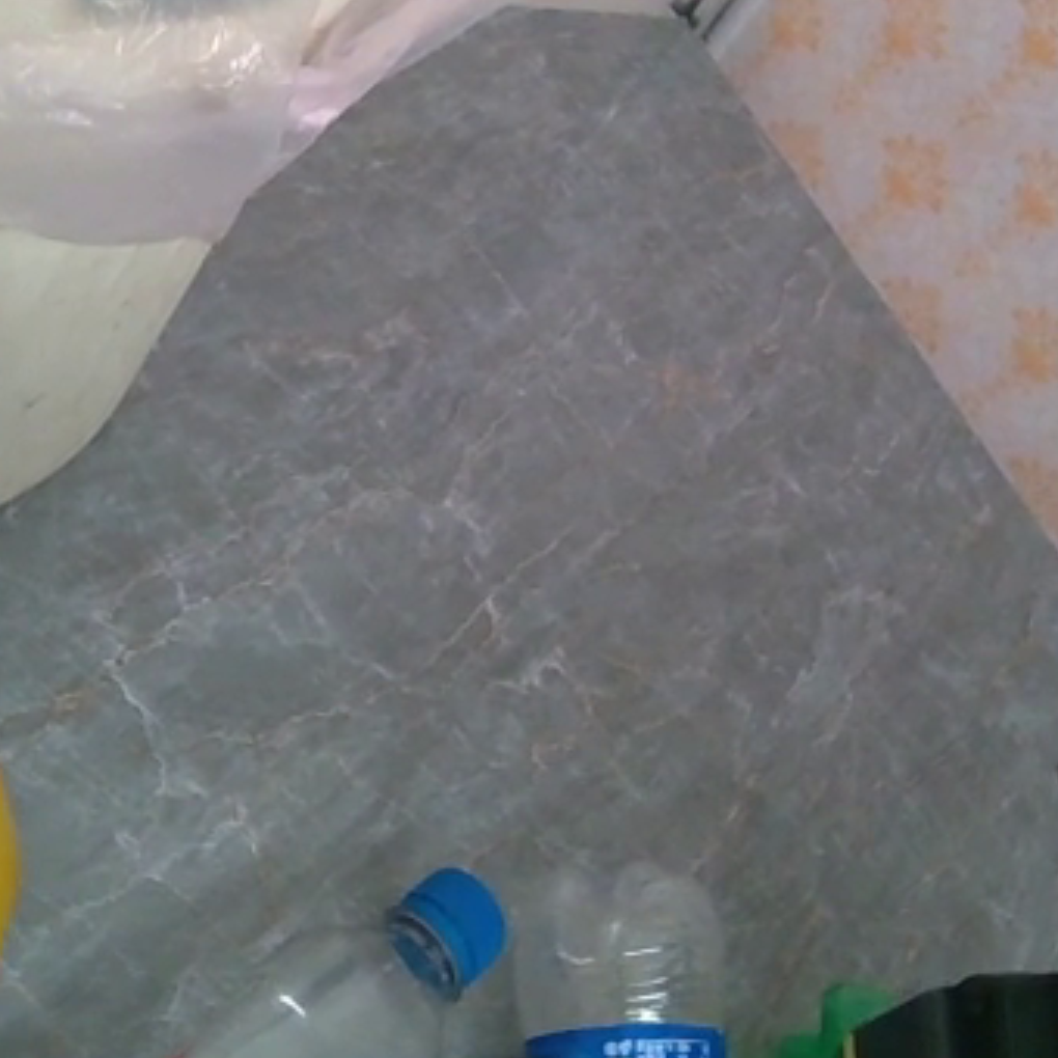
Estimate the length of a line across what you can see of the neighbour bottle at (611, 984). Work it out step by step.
True size ≈ 6.2 cm
Opposite edges: (518, 984), (720, 984)
Size in pixels = 720 - 518 = 202 px
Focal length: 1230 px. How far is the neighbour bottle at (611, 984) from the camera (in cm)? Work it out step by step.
Depth = focal length × true size / size in pixels = 1230 × 6.2 / 202 = 37.8 cm
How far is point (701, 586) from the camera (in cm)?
52.6
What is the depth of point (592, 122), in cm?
69.4
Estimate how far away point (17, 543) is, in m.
0.386
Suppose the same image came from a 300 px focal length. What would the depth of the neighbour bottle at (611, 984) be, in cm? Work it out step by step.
Depth = focal length × true size / size in pixels = 300 × 6.2 / 202 = 9.2 cm
